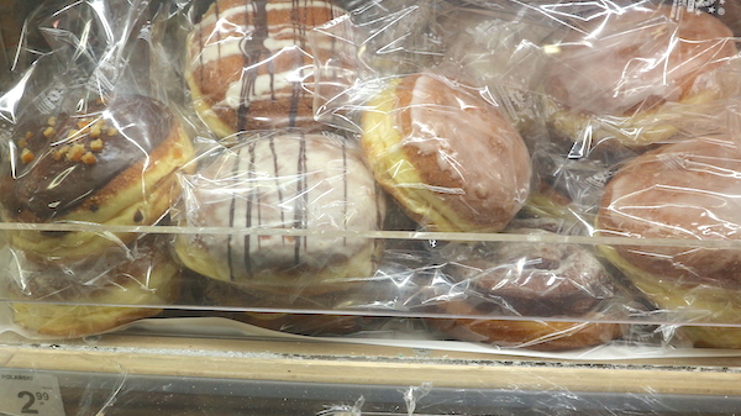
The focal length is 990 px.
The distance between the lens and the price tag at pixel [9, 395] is 483 mm.
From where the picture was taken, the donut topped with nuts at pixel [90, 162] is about 453 mm away.
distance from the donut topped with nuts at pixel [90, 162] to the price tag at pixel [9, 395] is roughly 123 mm
